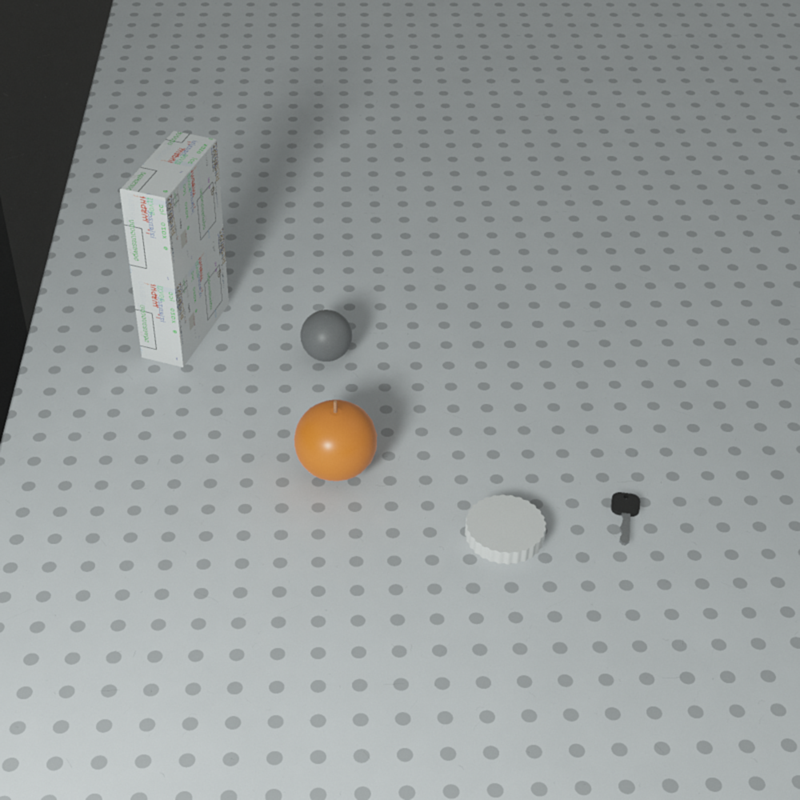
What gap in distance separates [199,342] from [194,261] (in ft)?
0.264

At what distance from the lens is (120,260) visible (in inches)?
49.10

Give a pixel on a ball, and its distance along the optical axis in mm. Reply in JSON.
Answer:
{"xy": [326, 335], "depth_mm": 1116}

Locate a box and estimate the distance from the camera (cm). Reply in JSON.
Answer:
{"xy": [176, 246], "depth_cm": 106.6}

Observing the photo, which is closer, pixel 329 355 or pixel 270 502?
pixel 270 502

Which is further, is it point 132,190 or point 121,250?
point 121,250

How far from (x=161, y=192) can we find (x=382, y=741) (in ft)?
1.440

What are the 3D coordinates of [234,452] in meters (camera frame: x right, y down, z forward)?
(-0.127, 0.040, 1.061)

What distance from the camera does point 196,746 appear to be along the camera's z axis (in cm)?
86.1

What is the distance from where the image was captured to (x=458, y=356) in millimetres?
1155

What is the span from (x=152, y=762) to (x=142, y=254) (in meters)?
0.404

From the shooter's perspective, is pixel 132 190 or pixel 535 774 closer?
pixel 535 774

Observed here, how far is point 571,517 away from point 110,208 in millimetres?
565

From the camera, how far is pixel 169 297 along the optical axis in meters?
1.090

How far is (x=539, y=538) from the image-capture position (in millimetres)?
985

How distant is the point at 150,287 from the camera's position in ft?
3.575

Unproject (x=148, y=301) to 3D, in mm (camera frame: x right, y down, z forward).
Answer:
(-201, -79, 1100)

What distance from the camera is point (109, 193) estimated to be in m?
1.330

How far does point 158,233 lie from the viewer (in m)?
1.051
